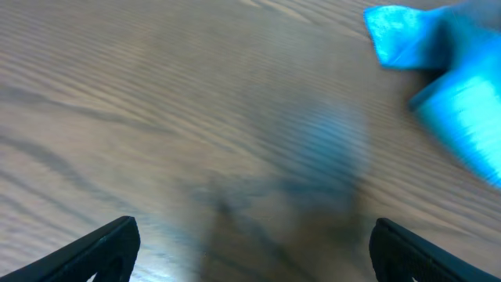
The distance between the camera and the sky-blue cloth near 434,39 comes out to 0.263 m.
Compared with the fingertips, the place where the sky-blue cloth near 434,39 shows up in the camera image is higher.
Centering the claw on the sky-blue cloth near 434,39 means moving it 0.190 m to the right and 0.052 m up.
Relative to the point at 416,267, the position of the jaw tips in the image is higher.
